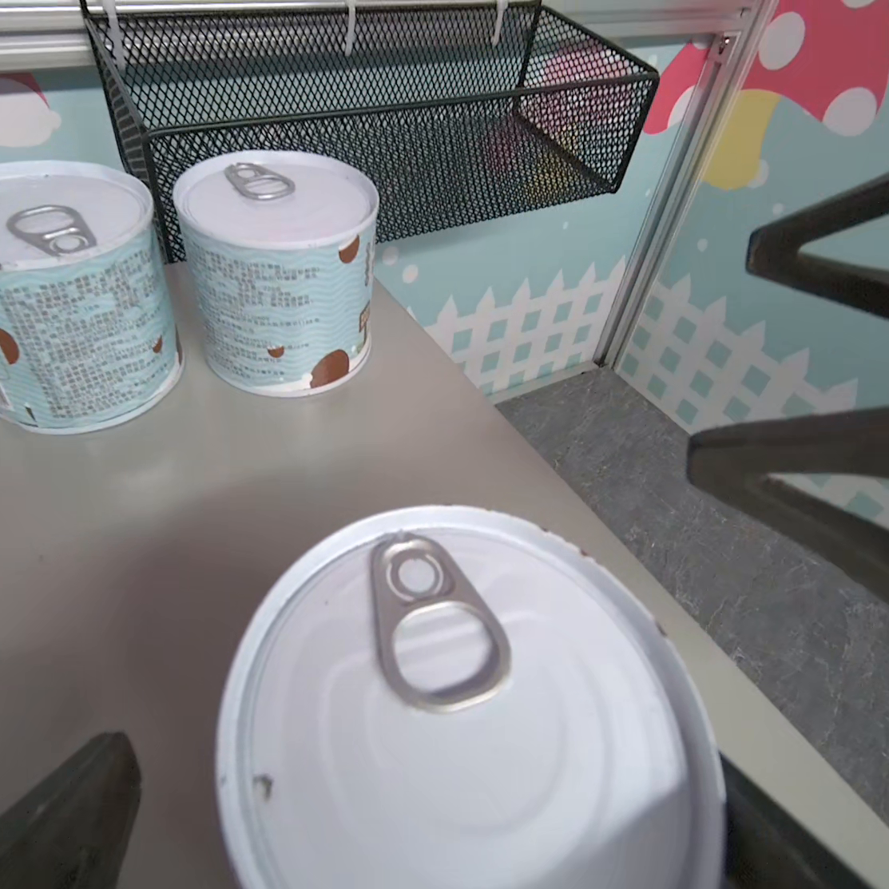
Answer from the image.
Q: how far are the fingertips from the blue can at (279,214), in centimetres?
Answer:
17.1
